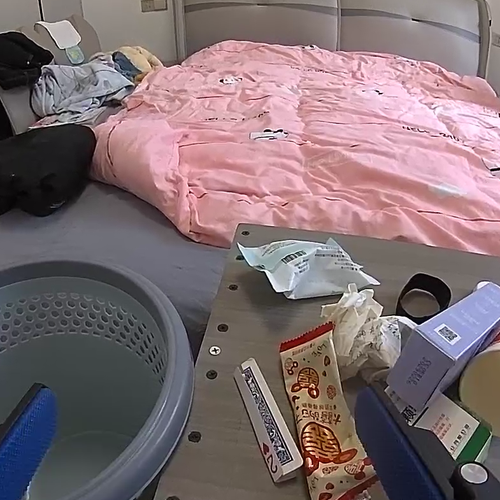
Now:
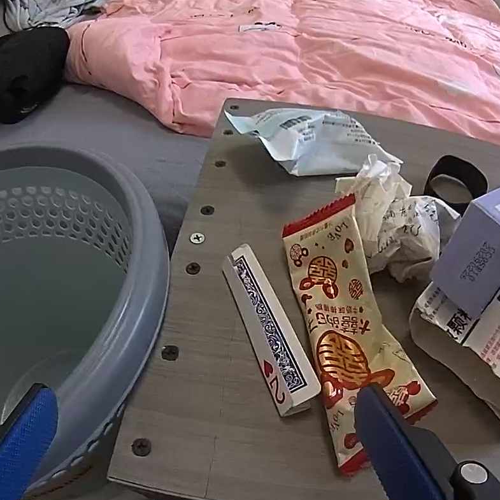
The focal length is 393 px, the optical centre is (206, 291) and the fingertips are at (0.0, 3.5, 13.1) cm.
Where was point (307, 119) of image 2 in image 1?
[302, 254]
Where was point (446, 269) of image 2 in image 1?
[397, 376]
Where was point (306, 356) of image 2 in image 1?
[293, 440]
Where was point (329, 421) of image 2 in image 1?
[309, 485]
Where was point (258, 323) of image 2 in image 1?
[259, 416]
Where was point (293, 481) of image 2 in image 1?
out of view
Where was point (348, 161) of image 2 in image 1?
[335, 285]
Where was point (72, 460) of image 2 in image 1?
out of view
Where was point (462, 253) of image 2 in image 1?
[407, 365]
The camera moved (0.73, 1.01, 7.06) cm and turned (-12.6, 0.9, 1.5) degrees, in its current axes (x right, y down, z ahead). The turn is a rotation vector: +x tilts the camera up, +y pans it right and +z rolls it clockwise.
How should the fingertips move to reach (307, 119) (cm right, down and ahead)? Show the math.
Match in image 1: (302, 254)
Lens distortion: too large to triangulate
Estimated depth: about 22.6 cm
Right of the camera: about 6.4 cm
Down from the camera: about -10.9 cm
From the fingertips = (right, down, depth) - fingertips = (6.4, -10.9, 22.6) - (0.0, 3.5, 13.1) = (6.4, -14.4, 9.5) cm
If I closed now, would that point be between the fingertips? no
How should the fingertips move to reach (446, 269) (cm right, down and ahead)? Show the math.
Match in image 1: (397, 376)
Lens distortion: too large to triangulate
Estimated depth: about 14.6 cm
Right of the camera: about 10.4 cm
Down from the camera: about -1.0 cm
From the fingertips = (right, down, depth) - fingertips = (10.4, -1.0, 14.6) - (0.0, 3.5, 13.1) = (10.4, -4.5, 1.5) cm
If I closed now, would that point be between the fingertips? no
